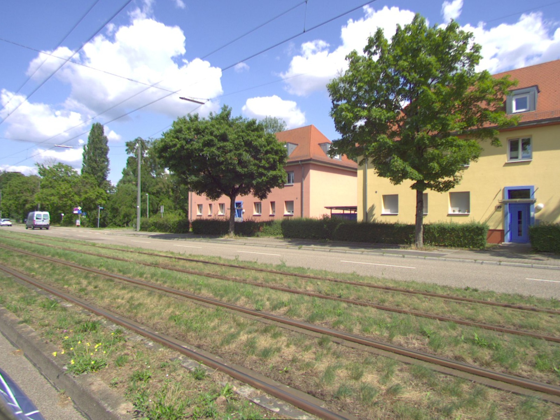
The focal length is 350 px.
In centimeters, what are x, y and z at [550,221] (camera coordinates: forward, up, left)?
(1567, -49, -1213)

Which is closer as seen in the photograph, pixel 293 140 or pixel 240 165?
pixel 240 165

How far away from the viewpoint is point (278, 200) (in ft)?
115

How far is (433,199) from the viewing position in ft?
74.2

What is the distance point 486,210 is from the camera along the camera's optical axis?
20.6m

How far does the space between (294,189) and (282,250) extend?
618 inches

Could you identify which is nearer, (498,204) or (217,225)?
(498,204)

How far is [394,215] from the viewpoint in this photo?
24360 mm

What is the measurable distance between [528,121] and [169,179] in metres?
56.0

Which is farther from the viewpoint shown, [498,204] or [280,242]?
[280,242]

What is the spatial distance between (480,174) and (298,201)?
1616 centimetres

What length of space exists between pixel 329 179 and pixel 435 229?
55.5 feet

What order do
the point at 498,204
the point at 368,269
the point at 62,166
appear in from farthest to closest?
the point at 62,166 → the point at 498,204 → the point at 368,269

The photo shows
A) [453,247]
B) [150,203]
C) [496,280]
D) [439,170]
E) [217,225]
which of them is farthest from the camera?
[150,203]

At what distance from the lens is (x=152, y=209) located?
2486 inches

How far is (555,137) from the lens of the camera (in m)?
18.6

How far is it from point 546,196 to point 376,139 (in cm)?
983

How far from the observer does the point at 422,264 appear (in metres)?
12.5

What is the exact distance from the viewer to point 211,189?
2770cm

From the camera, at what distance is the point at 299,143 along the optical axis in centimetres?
3671

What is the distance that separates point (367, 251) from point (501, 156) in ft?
33.5

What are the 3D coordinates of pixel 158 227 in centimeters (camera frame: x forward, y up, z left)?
(3843, -185, 1334)

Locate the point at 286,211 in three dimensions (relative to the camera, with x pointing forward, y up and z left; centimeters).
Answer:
(3481, -17, -64)
